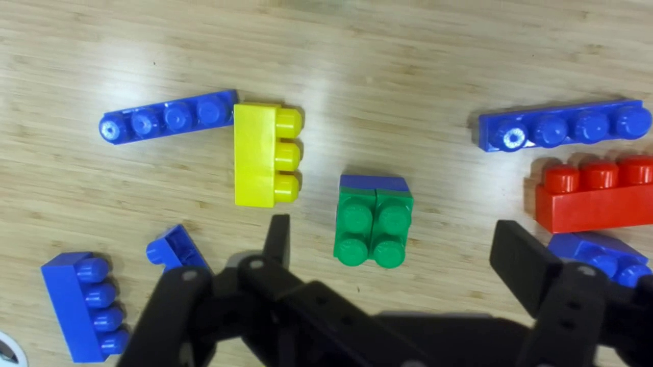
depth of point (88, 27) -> 34.7cm
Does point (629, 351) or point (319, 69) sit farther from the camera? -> point (319, 69)
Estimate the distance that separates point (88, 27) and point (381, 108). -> 28.2cm
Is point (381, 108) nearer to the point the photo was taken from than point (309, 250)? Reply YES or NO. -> YES
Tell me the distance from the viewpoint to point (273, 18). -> 33.5cm
